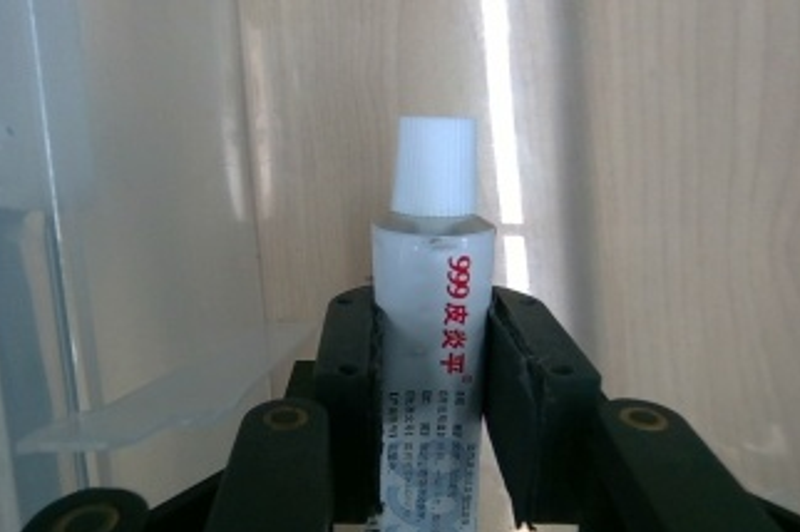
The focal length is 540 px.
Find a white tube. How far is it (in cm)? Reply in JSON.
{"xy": [433, 242], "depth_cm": 8.7}
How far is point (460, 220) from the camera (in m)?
0.09
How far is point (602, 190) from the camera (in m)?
0.15
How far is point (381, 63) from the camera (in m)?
0.15
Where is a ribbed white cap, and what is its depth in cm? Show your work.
Location: (433, 187)
Opposite edges: (434, 118), (434, 215)
Size in pixels = 215 − 118 = 97 px
True size ≈ 1.6 cm
Depth = focal length × true size / size in pixels = 540 × 1.6 / 97 = 8.9 cm
